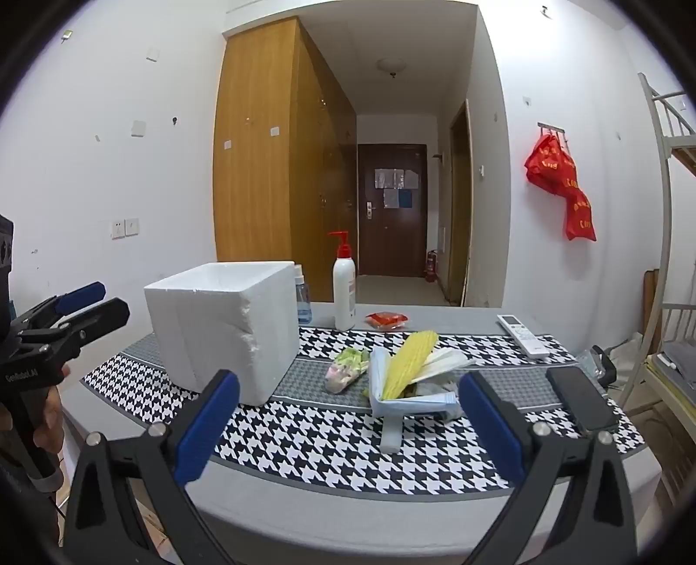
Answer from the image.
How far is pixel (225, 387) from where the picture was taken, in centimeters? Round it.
It's about 9 cm away.

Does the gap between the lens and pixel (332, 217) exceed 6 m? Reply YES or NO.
NO

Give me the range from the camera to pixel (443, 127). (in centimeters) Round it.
It's roughly 275 cm from the lens.

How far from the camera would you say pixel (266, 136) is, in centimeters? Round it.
About 140 cm.

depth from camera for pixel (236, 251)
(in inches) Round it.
Somewhere near 66 in.

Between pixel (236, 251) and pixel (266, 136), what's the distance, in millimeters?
Roughly 786 mm in a straight line.

